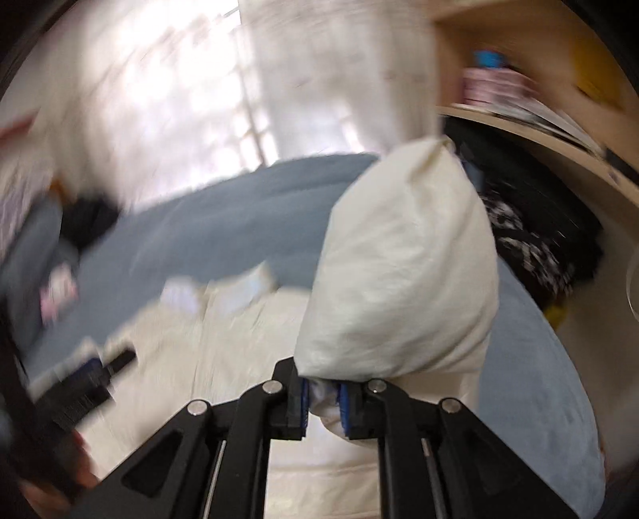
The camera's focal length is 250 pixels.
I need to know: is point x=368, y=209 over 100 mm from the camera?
no
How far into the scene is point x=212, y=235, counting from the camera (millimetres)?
647 mm
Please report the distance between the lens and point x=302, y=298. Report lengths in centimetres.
39.7 cm
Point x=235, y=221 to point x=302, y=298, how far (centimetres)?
41.6 cm
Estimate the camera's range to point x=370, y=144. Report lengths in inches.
42.7 in
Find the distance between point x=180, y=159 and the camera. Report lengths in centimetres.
105.2 cm
